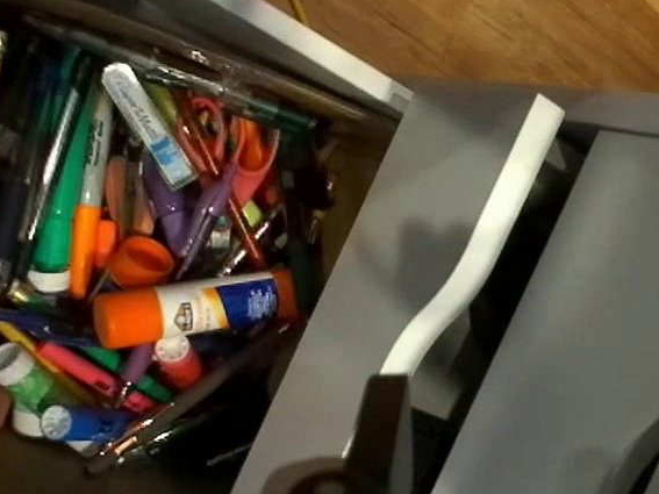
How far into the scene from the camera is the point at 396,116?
0.45 metres

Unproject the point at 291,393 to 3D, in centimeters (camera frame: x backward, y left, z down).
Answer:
(-41.9, 1.8, 7.1)

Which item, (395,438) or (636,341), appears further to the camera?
(636,341)

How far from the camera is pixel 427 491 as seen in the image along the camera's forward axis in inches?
14.71

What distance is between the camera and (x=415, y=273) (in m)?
0.36

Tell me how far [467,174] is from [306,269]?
149 millimetres

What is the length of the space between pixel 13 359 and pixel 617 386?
1.010 feet

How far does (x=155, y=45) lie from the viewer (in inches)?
17.40

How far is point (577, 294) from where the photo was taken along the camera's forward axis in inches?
12.50

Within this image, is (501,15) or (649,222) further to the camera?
(501,15)

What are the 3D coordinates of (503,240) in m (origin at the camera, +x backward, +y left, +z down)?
(-0.341, -0.071, -0.003)

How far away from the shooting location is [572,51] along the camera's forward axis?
1.00 m

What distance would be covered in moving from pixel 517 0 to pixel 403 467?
904mm

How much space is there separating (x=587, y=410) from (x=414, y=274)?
0.10 meters

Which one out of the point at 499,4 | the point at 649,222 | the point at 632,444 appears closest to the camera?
the point at 632,444

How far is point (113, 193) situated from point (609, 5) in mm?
738

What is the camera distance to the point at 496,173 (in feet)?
1.11

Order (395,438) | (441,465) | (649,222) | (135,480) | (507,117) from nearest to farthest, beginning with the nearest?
(395,438) → (649,222) → (507,117) → (441,465) → (135,480)

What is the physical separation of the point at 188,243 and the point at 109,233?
4.2 cm

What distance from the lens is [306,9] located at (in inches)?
34.61

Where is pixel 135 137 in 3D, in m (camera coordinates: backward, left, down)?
(-0.475, 0.099, -0.056)

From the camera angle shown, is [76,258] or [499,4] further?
[499,4]

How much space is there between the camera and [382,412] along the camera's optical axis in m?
0.14
